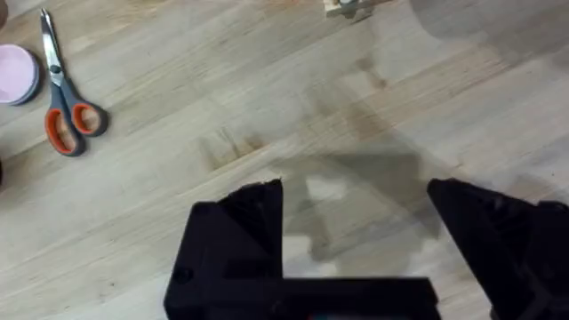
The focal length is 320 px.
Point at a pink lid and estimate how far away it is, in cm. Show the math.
Location: (18, 73)
Edges: (19, 46), (19, 103)
Size in pixels = 103 - 46 = 57 px
Actual size: about 7.6 cm
Distance = focal length * actual size / size in pixels = 320 * 7.6 / 57 = 42.7 cm
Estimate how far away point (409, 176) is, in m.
0.38
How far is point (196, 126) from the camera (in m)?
0.41
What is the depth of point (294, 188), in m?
0.39
